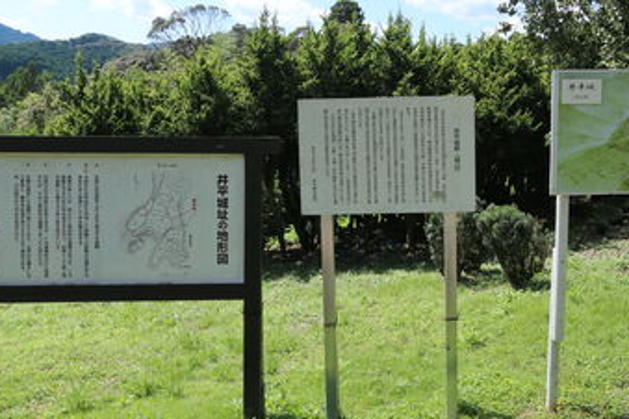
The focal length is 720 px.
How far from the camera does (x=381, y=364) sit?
246 inches

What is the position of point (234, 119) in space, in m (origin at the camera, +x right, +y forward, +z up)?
(-1.57, 14.48, 1.81)

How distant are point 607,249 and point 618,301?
16.3 feet

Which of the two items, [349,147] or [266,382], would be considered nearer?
[349,147]

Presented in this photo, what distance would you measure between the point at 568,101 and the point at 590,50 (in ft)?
27.2

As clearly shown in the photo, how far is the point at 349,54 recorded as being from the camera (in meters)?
14.6

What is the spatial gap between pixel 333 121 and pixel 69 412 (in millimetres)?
2974

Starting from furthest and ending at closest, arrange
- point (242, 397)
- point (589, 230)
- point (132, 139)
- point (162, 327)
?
point (589, 230) > point (162, 327) > point (242, 397) > point (132, 139)

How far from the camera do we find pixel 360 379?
5.91m

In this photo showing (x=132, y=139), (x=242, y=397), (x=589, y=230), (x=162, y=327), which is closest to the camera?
(x=132, y=139)

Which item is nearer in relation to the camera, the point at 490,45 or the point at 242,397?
the point at 242,397

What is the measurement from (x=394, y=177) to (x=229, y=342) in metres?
3.39

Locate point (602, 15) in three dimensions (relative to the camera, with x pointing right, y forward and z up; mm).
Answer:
(4689, 11112, 3161)

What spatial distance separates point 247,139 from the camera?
15.0ft

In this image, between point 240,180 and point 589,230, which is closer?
point 240,180

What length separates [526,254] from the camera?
8921 millimetres

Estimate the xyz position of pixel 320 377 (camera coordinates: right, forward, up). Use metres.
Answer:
(0.06, 6.04, -1.37)

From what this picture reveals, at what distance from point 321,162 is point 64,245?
169 cm

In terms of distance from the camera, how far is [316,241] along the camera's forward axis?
15666 millimetres

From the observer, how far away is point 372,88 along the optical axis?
47.9 feet

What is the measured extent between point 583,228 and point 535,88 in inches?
127

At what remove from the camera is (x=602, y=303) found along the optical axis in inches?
287

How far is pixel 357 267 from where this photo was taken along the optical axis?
12.9m
